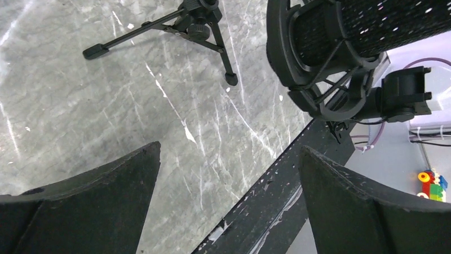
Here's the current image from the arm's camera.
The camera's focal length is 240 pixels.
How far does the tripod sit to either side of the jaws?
Left by 3.5 cm.
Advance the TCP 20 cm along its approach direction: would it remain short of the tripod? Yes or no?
No.
